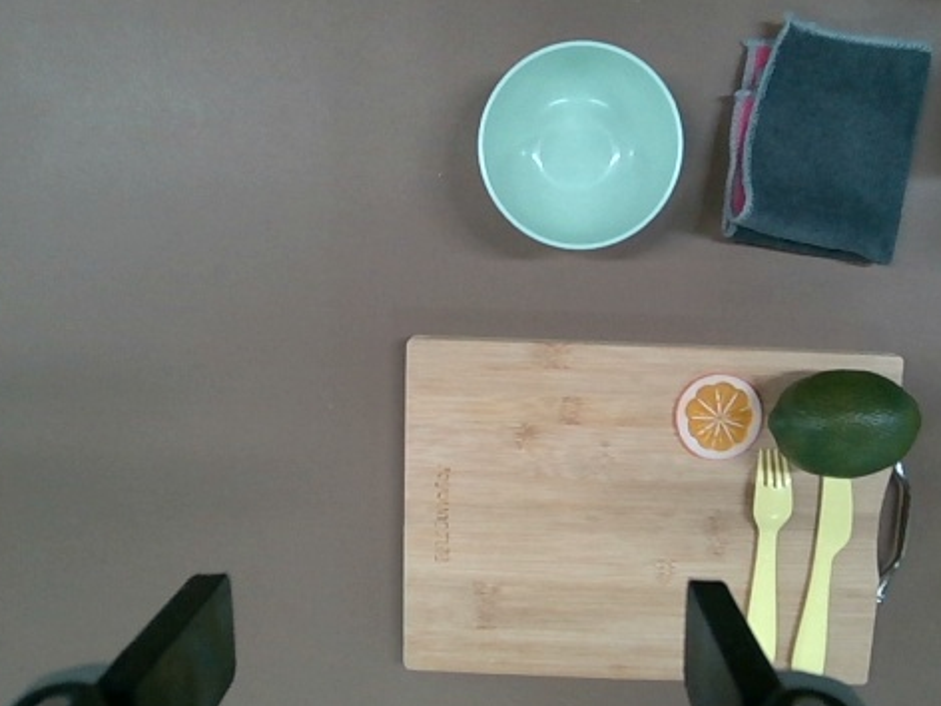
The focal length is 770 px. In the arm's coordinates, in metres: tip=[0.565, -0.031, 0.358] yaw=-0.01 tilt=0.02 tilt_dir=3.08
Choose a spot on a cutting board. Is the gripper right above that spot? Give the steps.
Cutting board: at (563, 515)
Spot straight below the gripper: (507, 348)
Error right in the picture ≈ 0.036 m
Error up in the picture ≈ -0.117 m
Picture right, in the arm's axes = (cos(yaw), sin(yaw)) = (cos(-0.01), sin(-0.01)) = (1.000, -0.010)
Picture up, in the arm's axes = (-sin(yaw), cos(yaw)) = (0.010, 1.000)
Move = error right * picture right + error up * picture up = 0.036 * (1.000, -0.010) + (-0.117) * (0.010, 1.000) = (0.035, -0.117) m
Goal = tip + move = (0.565, -0.031) + (0.035, -0.117) = (0.600, -0.148) m
Length of the move = sqrt(0.035^2 + (-0.117)^2) = 0.122 m
Lined up (within 0.02 m)? 0.122 >= 0.02, so no
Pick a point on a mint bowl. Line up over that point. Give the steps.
Mint bowl: at (581, 140)
Spot straight below the gripper: (507, 348)
Error right in the picture ≈ 0.050 m
Error up in the picture ≈ 0.134 m
Picture right, in the arm's axes = (cos(yaw), sin(yaw)) = (cos(-0.01), sin(-0.01)) = (1.000, -0.010)
Picture up, in the arm's axes = (-sin(yaw), cos(yaw)) = (0.010, 1.000)
Move = error right * picture right + error up * picture up = 0.050 * (1.000, -0.010) + 0.134 * (0.010, 1.000) = (0.051, 0.134) m
Goal = tip + move = (0.565, -0.031) + (0.051, 0.134) = (0.616, 0.103) m
Length of the move = sqrt(0.051^2 + 0.134^2) = 0.143 m
Lined up before moving (within 0.02 m)? 0.143 >= 0.02, so no
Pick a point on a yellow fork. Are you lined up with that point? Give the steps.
Yellow fork: at (772, 503)
Spot straight below the gripper: (507, 348)
Error right in the picture ≈ 0.175 m
Error up in the picture ≈ -0.106 m
Picture right, in the arm's axes = (cos(yaw), sin(yaw)) = (cos(-0.01), sin(-0.01)) = (1.000, -0.010)
Picture up, in the arm's axes = (-sin(yaw), cos(yaw)) = (0.010, 1.000)
Move = error right * picture right + error up * picture up = 0.175 * (1.000, -0.010) + (-0.106) * (0.010, 1.000) = (0.174, -0.108) m
Goal = tip + move = (0.565, -0.031) + (0.174, -0.108) = (0.739, -0.139) m
Length of the move = sqrt(0.174^2 + (-0.108)^2) = 0.205 m
Lined up (within 0.02 m)? 0.205 >= 0.02, so no
